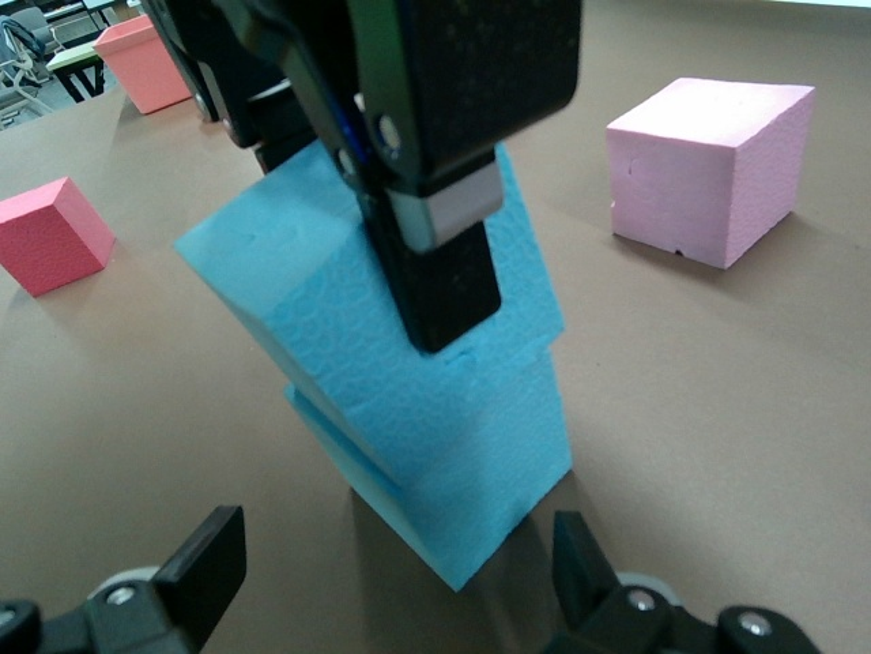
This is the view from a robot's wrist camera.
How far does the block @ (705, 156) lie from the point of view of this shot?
~0.221 m

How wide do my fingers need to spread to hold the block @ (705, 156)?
~0.089 m

